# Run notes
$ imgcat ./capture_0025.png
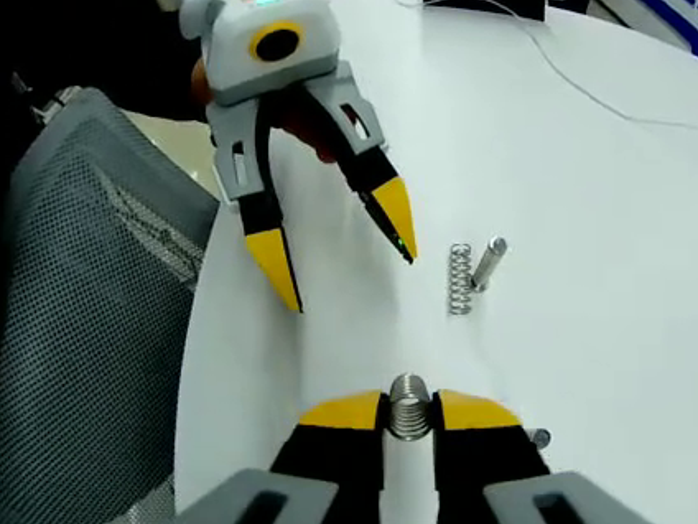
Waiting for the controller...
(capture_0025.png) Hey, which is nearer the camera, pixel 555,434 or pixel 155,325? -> Comparing pixel 555,434 with pixel 155,325, the nearer to the camera is pixel 555,434.
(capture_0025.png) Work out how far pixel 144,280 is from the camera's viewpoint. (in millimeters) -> In camera coordinates, pixel 144,280 has a depth of 247 millimetres.
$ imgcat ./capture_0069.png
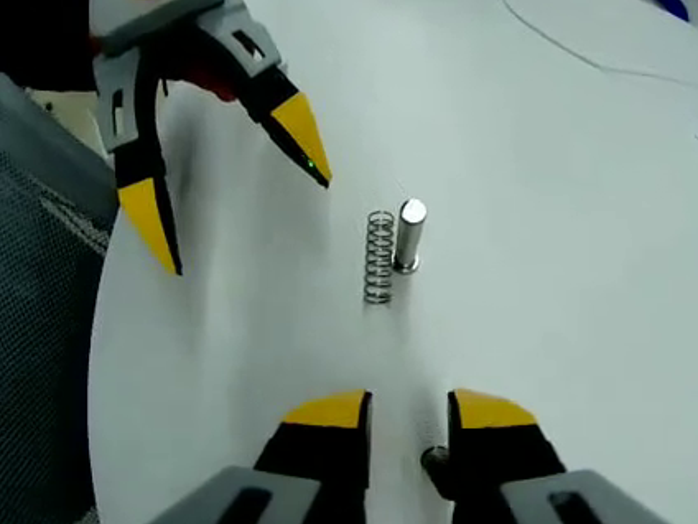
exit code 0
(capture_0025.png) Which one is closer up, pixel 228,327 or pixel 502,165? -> When pixel 228,327 and pixel 502,165 are compared by distance to the camera, the closer is pixel 228,327.
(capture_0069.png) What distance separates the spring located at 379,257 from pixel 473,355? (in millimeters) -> A straight line from the spring located at 379,257 to pixel 473,355 would be 76 millimetres long.
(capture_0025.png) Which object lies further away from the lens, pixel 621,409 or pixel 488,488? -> Of the two, pixel 621,409 and pixel 488,488, the farther is pixel 621,409.
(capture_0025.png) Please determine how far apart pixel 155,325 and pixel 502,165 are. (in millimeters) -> From pixel 155,325 to pixel 502,165 it is 337 millimetres.
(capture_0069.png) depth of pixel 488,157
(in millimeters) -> The camera is separated from pixel 488,157 by 225 millimetres.
